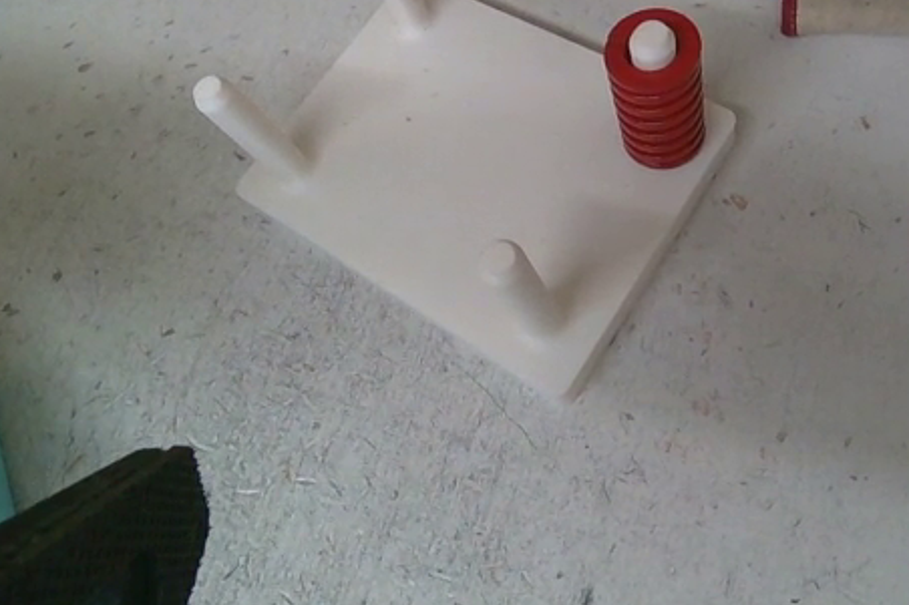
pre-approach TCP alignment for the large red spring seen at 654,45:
2.8 centimeters to the right / 1.1 centimeters up.
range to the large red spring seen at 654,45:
23.0 centimeters.
